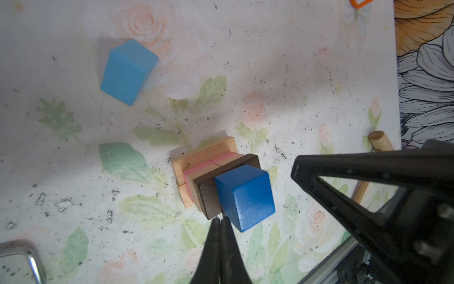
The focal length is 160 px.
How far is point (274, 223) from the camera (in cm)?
24.0
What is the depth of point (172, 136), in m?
0.17
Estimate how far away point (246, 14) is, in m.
0.21
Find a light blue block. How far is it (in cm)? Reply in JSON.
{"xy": [131, 61], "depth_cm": 13.2}
